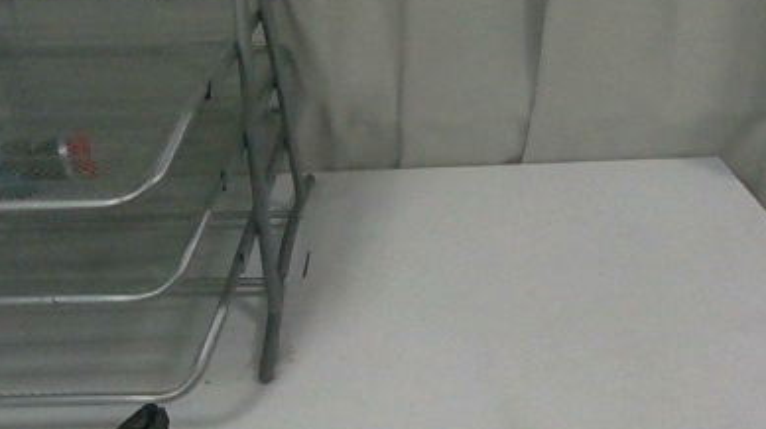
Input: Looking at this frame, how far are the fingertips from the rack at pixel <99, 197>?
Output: Approximately 32.3 centimetres.
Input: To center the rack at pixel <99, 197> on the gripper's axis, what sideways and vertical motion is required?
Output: Left by 15.3 centimetres and down by 10.7 centimetres.
